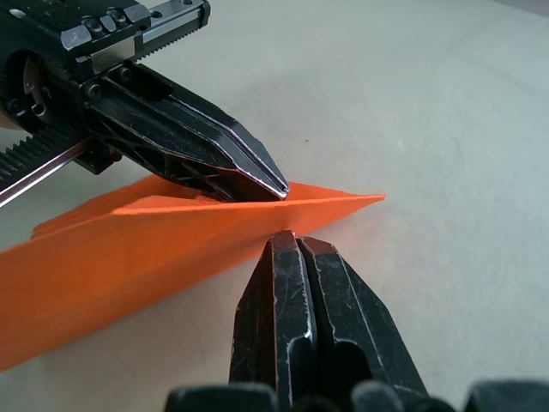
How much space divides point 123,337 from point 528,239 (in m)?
0.154

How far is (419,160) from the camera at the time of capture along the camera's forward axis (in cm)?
15.3

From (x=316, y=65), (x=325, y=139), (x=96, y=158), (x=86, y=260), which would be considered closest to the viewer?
(x=86, y=260)

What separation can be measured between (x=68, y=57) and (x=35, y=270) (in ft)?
0.208

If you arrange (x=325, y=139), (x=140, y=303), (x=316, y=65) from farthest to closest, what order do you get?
(x=316, y=65)
(x=325, y=139)
(x=140, y=303)

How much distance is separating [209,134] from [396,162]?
0.089 m

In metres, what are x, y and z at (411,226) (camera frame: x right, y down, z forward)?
(0.056, 0.009, 0.136)

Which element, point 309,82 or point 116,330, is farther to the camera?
point 309,82

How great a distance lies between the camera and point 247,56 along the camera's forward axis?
218mm

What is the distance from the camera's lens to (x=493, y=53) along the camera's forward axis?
0.604ft

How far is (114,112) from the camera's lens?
0.371 ft

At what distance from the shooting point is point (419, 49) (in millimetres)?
196

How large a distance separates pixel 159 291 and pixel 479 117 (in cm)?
16.4

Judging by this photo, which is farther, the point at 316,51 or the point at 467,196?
the point at 316,51

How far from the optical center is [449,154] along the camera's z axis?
15.3 cm

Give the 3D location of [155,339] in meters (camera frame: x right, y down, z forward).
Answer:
(-0.041, 0.047, 0.115)

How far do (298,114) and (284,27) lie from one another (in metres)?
0.089

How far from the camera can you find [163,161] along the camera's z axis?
118mm

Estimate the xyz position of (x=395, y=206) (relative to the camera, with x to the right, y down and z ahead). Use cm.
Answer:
(5.2, 0.1, 14.2)

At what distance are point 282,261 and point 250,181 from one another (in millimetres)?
44

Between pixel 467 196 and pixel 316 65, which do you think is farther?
pixel 316 65

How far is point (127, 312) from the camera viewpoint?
0.118 metres

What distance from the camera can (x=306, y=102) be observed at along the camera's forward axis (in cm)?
18.5
